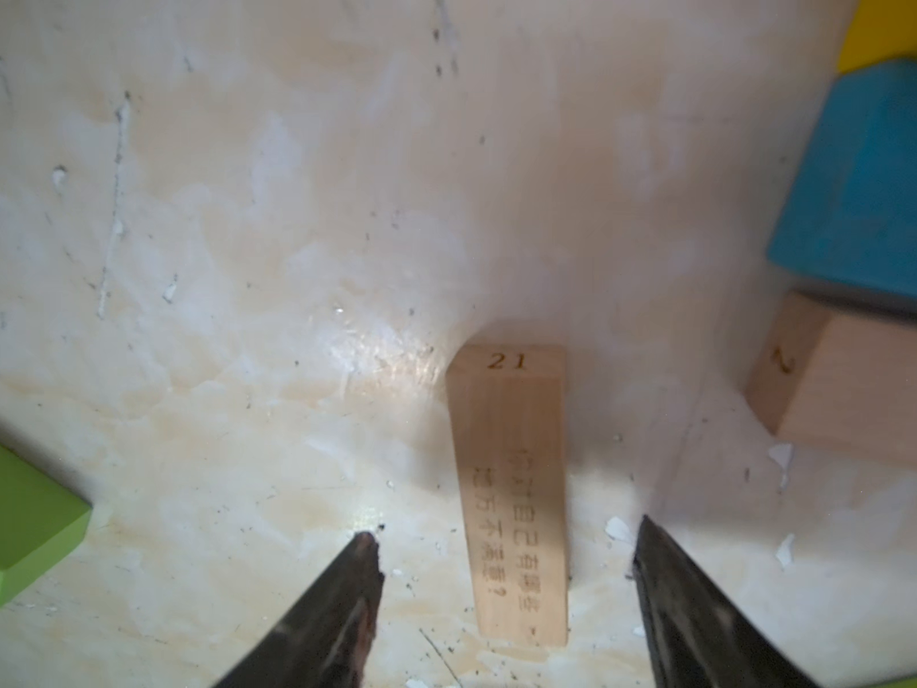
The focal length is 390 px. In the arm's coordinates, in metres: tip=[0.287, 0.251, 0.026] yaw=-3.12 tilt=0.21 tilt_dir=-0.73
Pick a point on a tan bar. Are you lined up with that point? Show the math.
Tan bar: pixel (516, 495)
Where the gripper would land: (512, 553)
Gap right in the picture ≈ 0.000 m
Gap up in the picture ≈ 0.017 m
Picture right, in the arm's axes = (cos(yaw), sin(yaw)) = (cos(-3.12), sin(-3.12)) = (-1.000, -0.022)
Picture up, in the arm's axes = (-sin(yaw), cos(yaw)) = (0.022, -1.000)
Move = gap right · picture right + gap up · picture up = 0.000 · (-1.000, -0.022) + 0.017 · (0.022, -1.000) = (0.000, -0.017) m
Goal = tip + move = (0.287, 0.251) + (0.000, -0.017) = (0.287, 0.234) m
Distance to move = √(0.000² + (-0.017)²) = 0.017 m
Lined up (within 0.02 m)? 0.017 < 0.02, so yes
